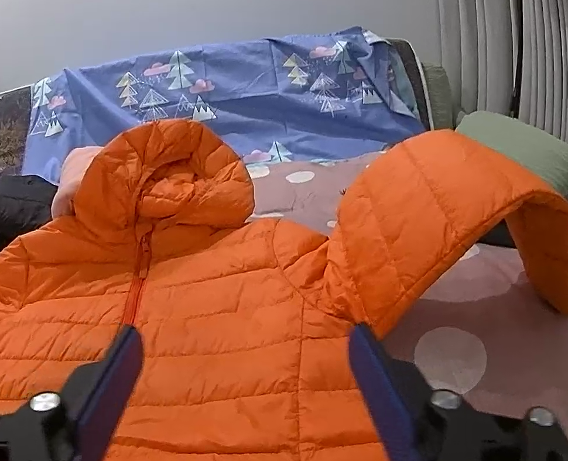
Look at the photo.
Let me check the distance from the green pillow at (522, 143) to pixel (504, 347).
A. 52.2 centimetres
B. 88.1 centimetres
B
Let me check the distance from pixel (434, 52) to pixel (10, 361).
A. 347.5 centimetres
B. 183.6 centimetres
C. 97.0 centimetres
B
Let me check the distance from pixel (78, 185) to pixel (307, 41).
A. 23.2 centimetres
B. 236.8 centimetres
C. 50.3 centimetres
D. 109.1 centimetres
D
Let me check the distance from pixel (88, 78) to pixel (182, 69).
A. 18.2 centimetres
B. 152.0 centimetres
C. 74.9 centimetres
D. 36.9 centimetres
D
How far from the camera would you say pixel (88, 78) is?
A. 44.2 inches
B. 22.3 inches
A
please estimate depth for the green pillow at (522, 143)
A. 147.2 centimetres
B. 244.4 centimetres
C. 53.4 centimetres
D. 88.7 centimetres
D
